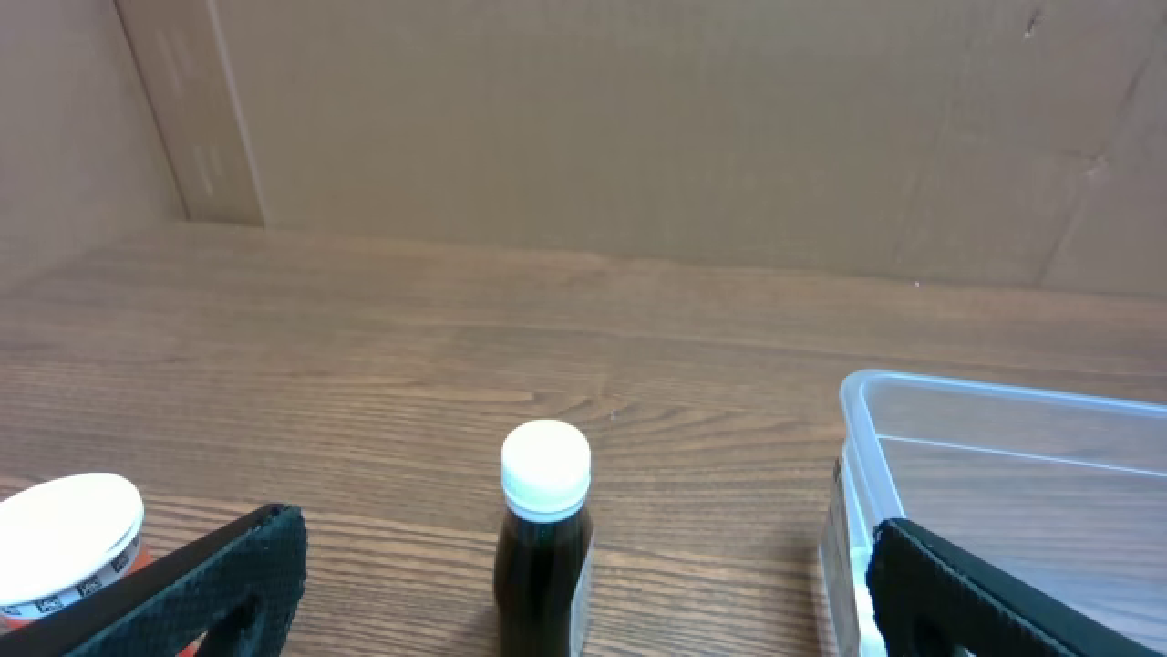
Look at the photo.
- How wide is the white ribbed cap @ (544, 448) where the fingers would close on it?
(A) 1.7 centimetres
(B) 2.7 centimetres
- (B) 2.7 centimetres
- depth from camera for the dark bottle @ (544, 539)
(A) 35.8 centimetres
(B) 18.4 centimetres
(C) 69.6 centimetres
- (B) 18.4 centimetres
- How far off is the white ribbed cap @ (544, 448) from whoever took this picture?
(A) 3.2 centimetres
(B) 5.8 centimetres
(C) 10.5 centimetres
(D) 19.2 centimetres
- (D) 19.2 centimetres
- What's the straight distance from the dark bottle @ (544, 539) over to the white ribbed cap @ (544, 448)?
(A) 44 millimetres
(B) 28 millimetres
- (B) 28 millimetres
